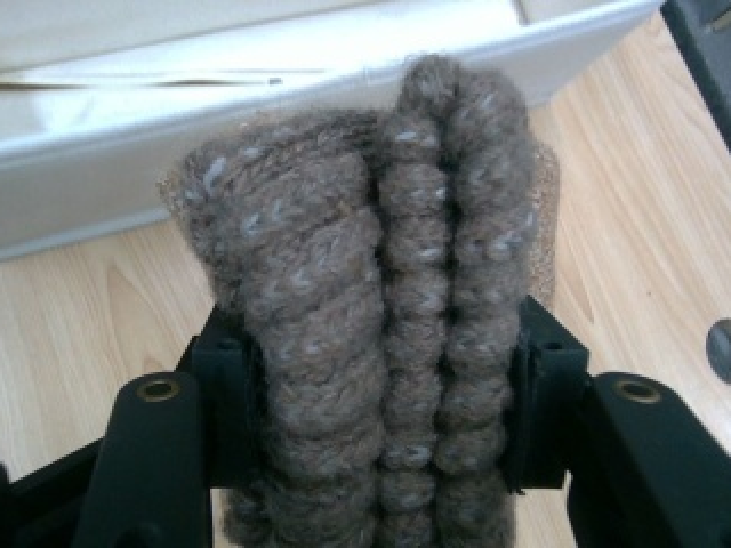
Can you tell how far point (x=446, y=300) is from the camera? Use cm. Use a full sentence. From where the picture was taken, point (x=446, y=300) is about 7.9 centimetres away.
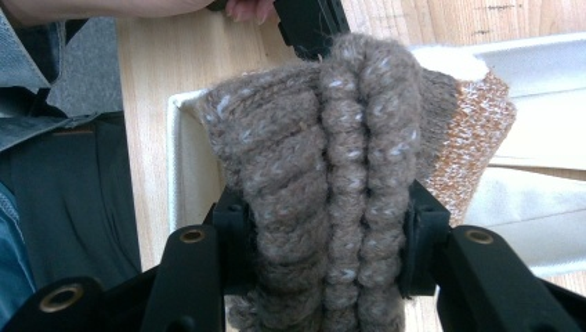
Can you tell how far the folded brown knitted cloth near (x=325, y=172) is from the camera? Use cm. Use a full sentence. From where the picture was taken, the folded brown knitted cloth near (x=325, y=172) is about 8.1 centimetres away.
